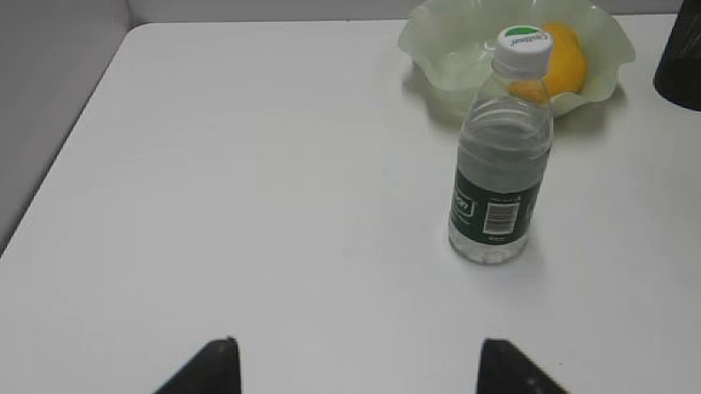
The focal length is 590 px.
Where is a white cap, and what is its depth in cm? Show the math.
Position in the image: (522, 53)
Endpoints: (518, 78), (528, 25)
Size in pixels = √((528 - 518)² + (78 - 25)²) = 54 px
Physical size ≈ 3.3 cm
Depth = focal length · physical size / size in pixels = 590 · 3.3 / 54 = 36.1 cm
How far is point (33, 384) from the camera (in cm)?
38.2
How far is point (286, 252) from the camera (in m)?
0.454
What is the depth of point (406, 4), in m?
0.688
